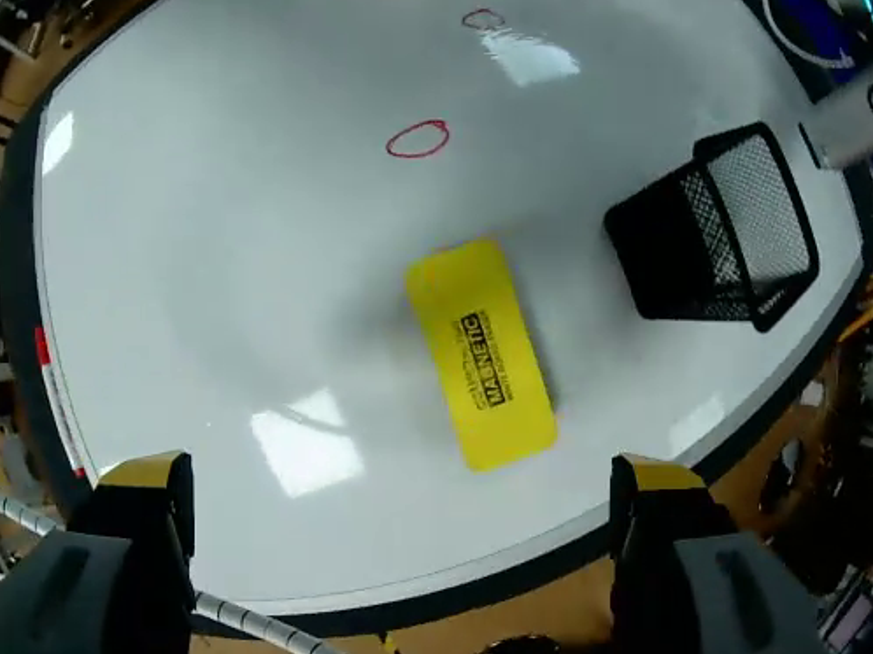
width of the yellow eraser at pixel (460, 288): 4.6 cm
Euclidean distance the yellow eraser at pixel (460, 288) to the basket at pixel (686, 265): 11.5 cm
